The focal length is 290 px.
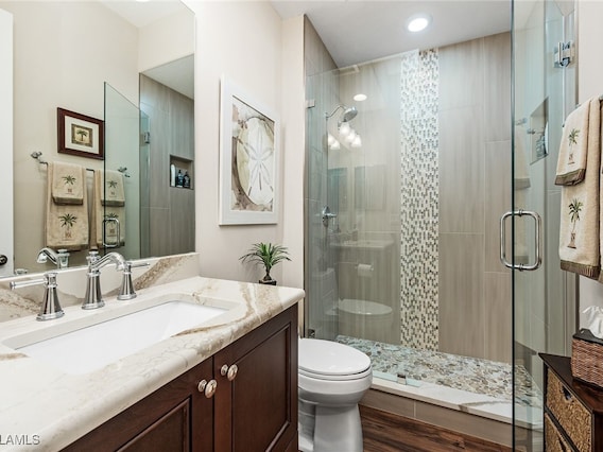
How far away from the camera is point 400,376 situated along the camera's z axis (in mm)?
1836

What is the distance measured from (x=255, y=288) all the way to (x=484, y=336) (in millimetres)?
2026

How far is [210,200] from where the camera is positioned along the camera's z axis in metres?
1.47

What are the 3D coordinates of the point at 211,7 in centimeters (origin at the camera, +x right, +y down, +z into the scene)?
(-45, -111, 147)

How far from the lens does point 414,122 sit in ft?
7.25

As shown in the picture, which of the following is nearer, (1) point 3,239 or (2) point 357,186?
(1) point 3,239

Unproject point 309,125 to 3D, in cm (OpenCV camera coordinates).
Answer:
(6, -75, 214)

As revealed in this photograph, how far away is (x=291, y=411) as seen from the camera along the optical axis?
1019 mm

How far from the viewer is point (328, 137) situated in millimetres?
2239

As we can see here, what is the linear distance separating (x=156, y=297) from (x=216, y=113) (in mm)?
971

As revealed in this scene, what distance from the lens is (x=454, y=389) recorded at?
1.72 m

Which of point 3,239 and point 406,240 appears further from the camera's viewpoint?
point 406,240

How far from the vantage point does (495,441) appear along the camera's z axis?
4.89 ft

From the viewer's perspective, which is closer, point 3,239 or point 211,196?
point 3,239

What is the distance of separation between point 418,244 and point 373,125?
3.23 feet

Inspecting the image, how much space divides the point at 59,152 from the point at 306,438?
162cm

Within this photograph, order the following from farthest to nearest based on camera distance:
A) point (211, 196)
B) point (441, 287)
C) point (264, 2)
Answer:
point (441, 287)
point (264, 2)
point (211, 196)

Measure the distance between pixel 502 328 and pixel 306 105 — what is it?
2226 mm

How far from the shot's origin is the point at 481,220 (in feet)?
7.23

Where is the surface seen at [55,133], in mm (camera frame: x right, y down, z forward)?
(-717, -272, 854)

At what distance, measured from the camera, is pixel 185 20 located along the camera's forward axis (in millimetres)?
1309

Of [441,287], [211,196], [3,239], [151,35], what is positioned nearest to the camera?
[3,239]

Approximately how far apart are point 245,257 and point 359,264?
924mm
